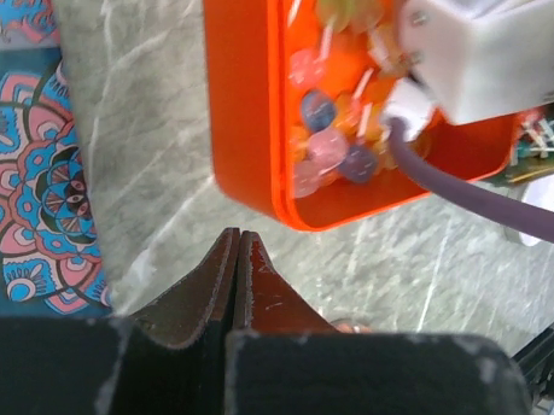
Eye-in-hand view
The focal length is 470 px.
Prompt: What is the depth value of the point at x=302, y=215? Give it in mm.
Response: 238 millimeters.

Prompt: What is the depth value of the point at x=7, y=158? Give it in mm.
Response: 174 millimeters.

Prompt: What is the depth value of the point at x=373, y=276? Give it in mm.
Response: 342 millimeters.

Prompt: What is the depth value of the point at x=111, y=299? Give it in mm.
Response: 222 millimeters.

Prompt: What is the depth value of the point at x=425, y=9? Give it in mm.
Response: 167 millimeters.

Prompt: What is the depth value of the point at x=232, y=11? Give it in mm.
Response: 188 millimeters.

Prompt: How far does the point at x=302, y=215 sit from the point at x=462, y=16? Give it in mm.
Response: 117 millimeters.

